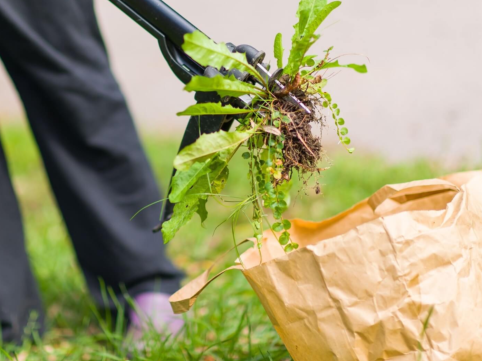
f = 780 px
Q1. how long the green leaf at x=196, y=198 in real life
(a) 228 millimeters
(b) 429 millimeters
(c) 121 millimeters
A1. (c) 121 millimeters

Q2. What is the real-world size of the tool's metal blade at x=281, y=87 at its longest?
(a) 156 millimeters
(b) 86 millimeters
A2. (b) 86 millimeters

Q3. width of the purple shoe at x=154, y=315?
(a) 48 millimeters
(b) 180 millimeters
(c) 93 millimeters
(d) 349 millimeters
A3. (c) 93 millimeters

